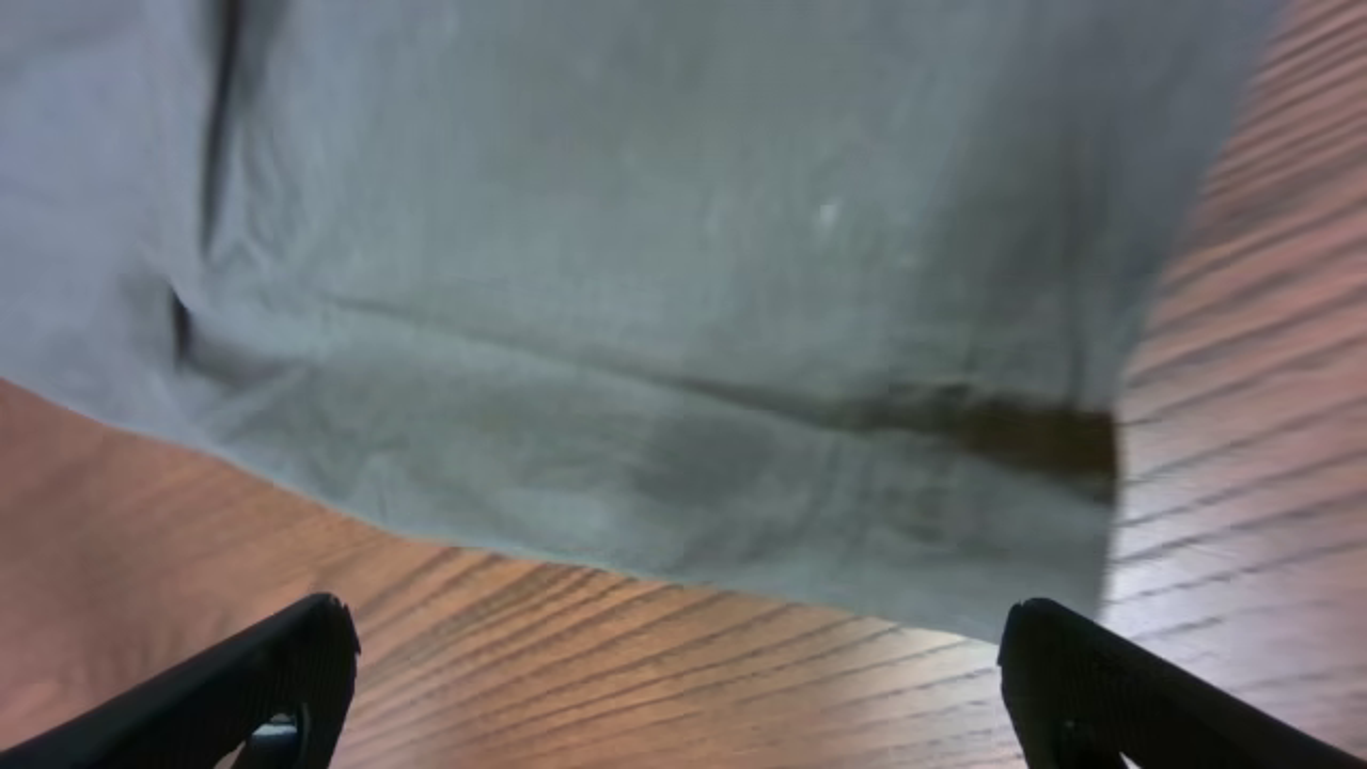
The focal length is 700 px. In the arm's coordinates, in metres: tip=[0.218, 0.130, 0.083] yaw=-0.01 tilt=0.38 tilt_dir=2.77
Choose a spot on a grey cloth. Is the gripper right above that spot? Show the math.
Grey cloth: at (637, 287)
Spot straight below the gripper: (805, 420)
Error right in the picture ≈ -0.048 m
Error up in the picture ≈ 0.031 m
Picture right, in the arm's axes = (cos(yaw), sin(yaw)) = (cos(-0.01), sin(-0.01)) = (1.000, -0.010)
Picture up, in the arm's axes = (-sin(yaw), cos(yaw)) = (0.010, 1.000)
Move = error right × picture right + error up × picture up = -0.048 × (1.000, -0.010) + 0.031 × (0.010, 1.000) = (-0.048, 0.031) m
New position = tip + move = (0.218, 0.130) + (-0.048, 0.031) = (0.170, 0.161) m
Distance to move = √((-0.048)² + 0.031²) = 0.057 m
Lined up (within 0.02 m)? 0.057 ≥ 0.02, so no
